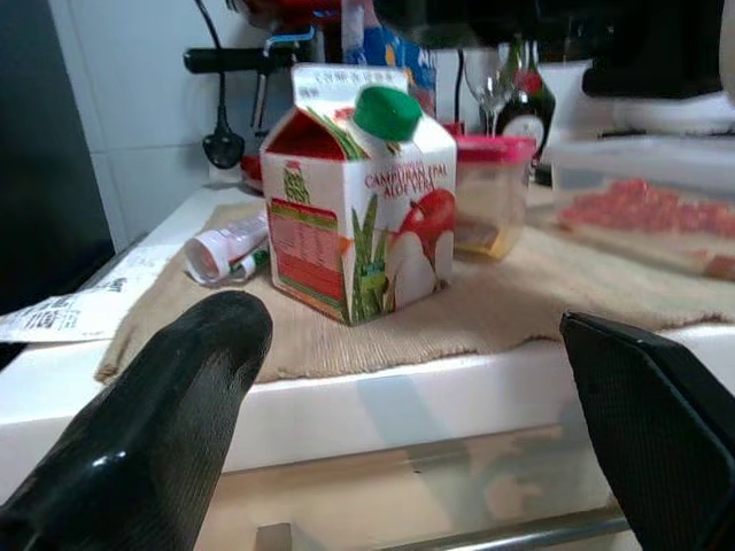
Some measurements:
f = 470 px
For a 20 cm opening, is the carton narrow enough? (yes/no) yes
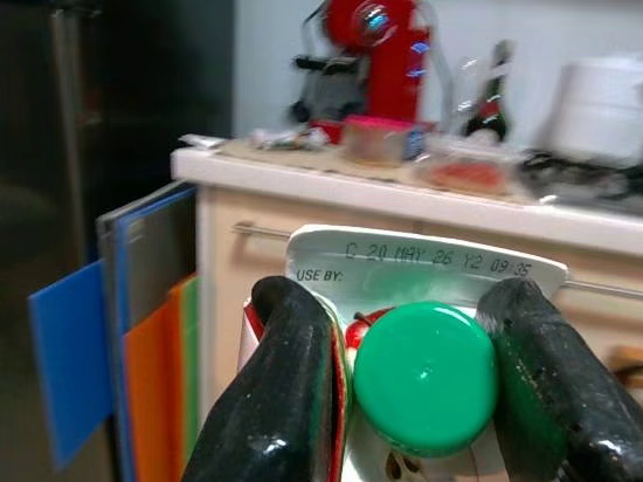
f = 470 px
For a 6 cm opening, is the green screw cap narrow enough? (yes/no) yes
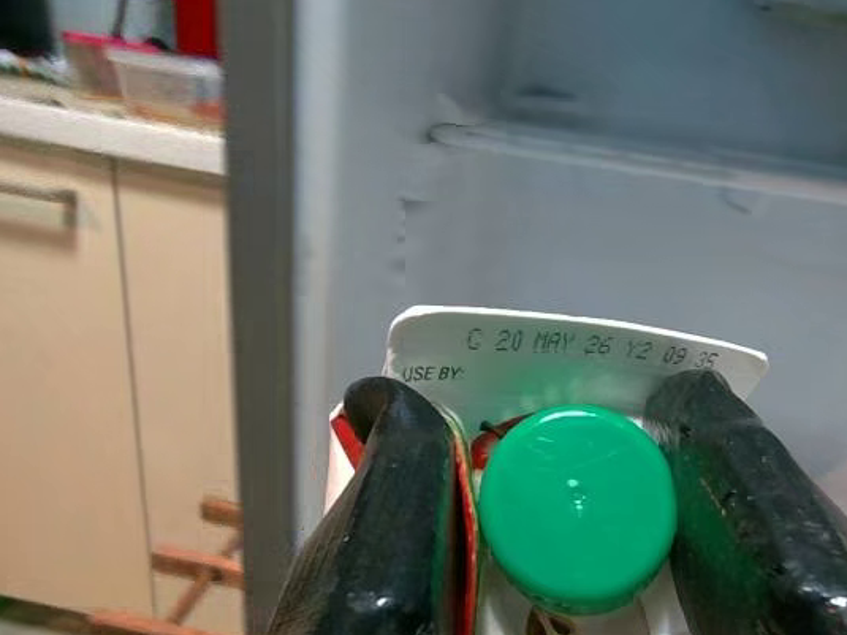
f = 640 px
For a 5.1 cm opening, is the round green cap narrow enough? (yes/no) yes
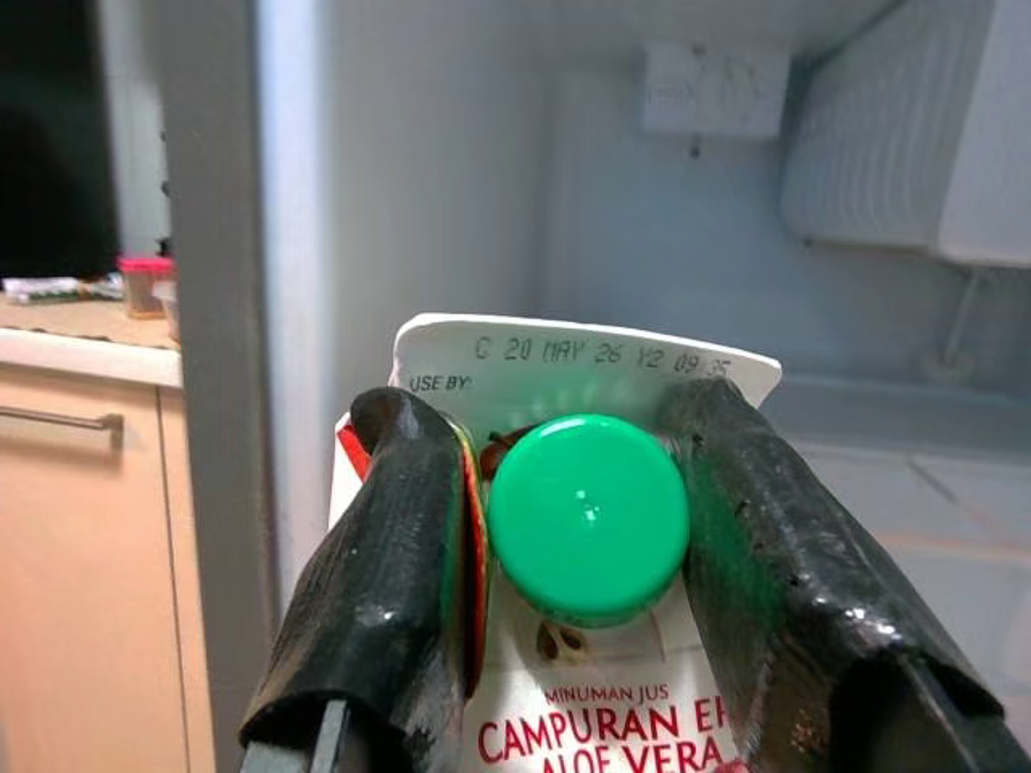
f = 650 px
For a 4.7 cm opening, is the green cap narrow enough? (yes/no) yes
